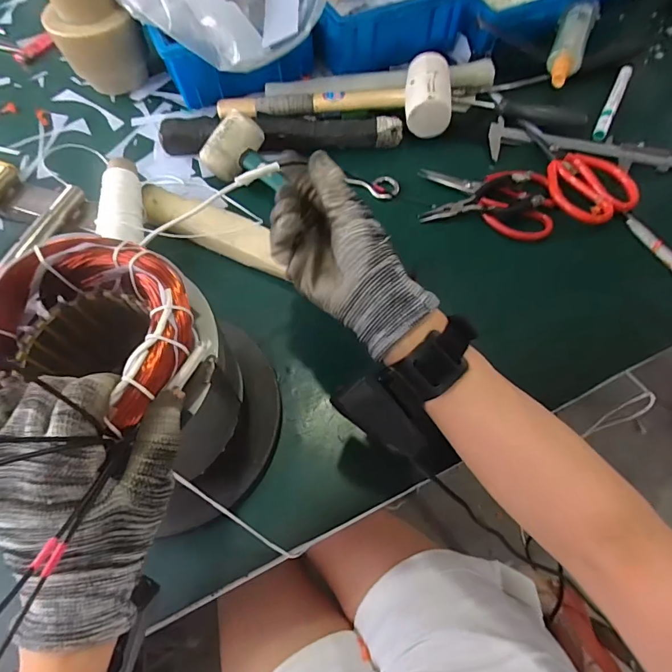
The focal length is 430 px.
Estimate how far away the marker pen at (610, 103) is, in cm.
53.9
